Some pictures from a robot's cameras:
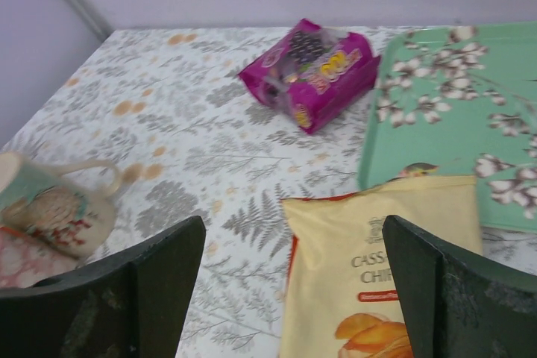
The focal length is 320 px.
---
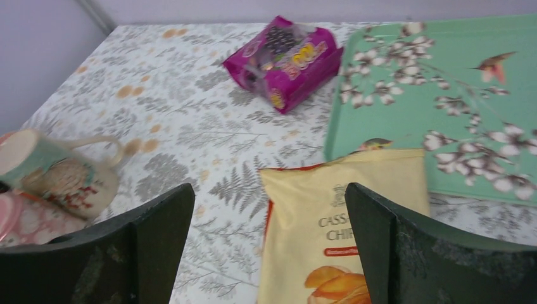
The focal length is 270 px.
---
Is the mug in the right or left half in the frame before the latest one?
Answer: left
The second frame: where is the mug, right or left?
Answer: left
